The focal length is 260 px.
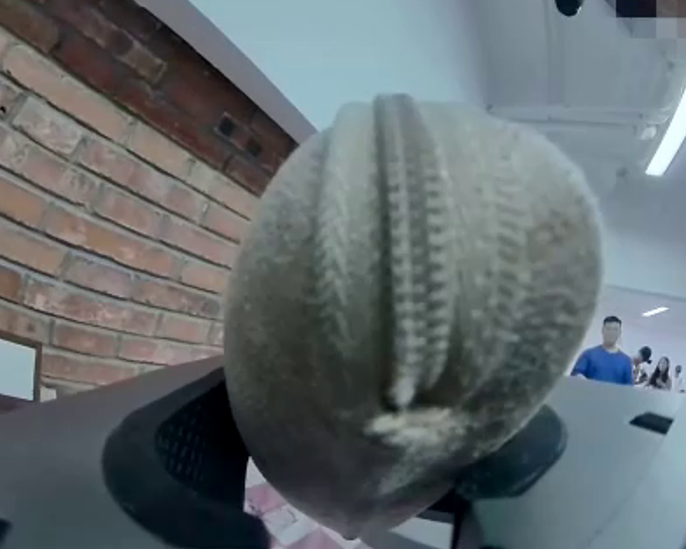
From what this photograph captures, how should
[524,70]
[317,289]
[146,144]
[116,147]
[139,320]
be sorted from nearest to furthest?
[317,289] < [116,147] < [146,144] < [139,320] < [524,70]

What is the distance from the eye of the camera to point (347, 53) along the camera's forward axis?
43.2 cm

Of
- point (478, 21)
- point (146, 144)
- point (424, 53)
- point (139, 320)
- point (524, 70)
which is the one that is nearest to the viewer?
point (146, 144)

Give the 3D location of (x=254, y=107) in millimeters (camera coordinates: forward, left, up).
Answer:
(463, 187, 345)

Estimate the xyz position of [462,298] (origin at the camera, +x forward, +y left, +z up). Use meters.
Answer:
(0.056, -0.026, -0.006)

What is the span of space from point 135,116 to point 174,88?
8.6 centimetres

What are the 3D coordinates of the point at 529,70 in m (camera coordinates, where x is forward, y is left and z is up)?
(1.227, -1.284, 1.301)

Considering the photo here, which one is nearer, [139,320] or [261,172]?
[139,320]

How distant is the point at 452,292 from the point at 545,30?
6.628 feet

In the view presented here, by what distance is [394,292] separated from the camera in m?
0.056

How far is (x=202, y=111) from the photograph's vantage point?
387 millimetres

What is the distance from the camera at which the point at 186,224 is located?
0.441m

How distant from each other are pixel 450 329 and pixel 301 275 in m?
0.035

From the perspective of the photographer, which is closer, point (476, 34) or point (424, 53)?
point (424, 53)

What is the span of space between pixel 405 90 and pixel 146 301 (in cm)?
83.1

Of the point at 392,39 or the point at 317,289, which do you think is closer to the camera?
the point at 317,289

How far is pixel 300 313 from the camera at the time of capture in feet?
0.203

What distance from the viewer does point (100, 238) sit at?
1.082ft

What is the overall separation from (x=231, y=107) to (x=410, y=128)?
527 millimetres

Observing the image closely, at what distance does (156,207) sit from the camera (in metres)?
0.387

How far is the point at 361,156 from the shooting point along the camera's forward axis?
58mm

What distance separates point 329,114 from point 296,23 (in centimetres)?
18.2

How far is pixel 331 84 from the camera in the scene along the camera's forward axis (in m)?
0.431
